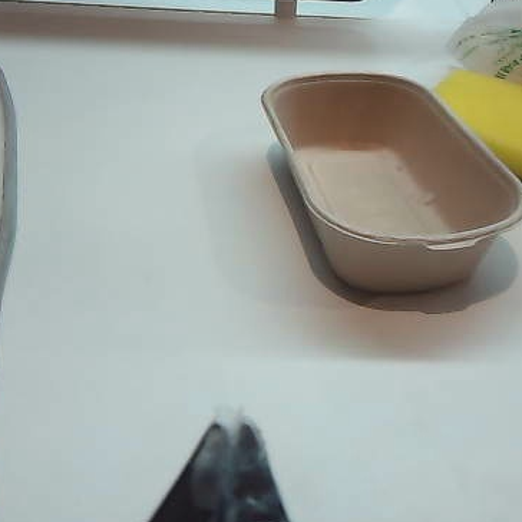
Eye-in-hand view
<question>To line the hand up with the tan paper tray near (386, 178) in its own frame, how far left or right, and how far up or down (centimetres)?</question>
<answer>Move the gripper 6.7 cm right and 13.7 cm down.</answer>
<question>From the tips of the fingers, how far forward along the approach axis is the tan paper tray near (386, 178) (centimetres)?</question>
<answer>Roughly 30.2 cm.</answer>
